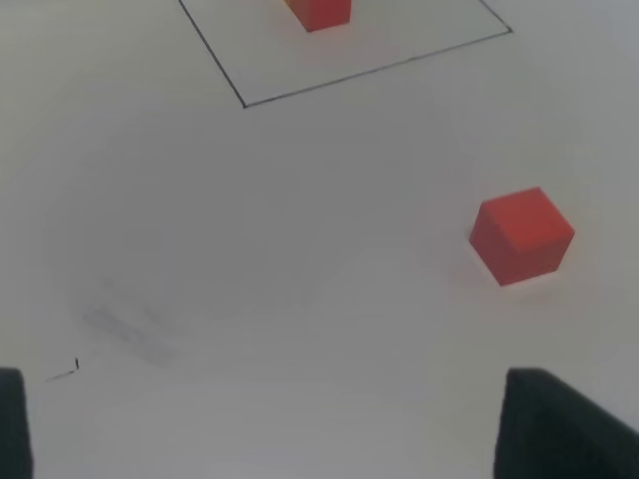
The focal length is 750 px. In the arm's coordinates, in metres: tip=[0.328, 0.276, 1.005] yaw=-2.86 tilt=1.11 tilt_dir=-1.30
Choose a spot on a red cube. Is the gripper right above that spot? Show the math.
Red cube: at (521, 236)
Going straight down, the gripper lands: below the picture
Gap right in the picture ~ 0.164 m
Gap up in the picture ~ 0.219 m
Picture right, in the arm's axes = (cos(yaw), sin(yaw)) = (cos(-2.86), sin(-2.86)) = (-0.961, -0.278)
Picture up, in the arm's axes = (-sin(yaw), cos(yaw)) = (0.278, -0.961)
Move = gap right * picture right + gap up * picture up = 0.164 * (-0.961, -0.278) + 0.219 * (0.278, -0.961) = (-0.097, -0.256) m
Goal = tip + move = (0.328, 0.276) + (-0.097, -0.256) = (0.231, 0.020) m
Distance to move = sqrt((-0.097)**2 + (-0.256)**2) = 0.274 m
Lined up (within 0.02 m)? 0.274 >= 0.02, so no
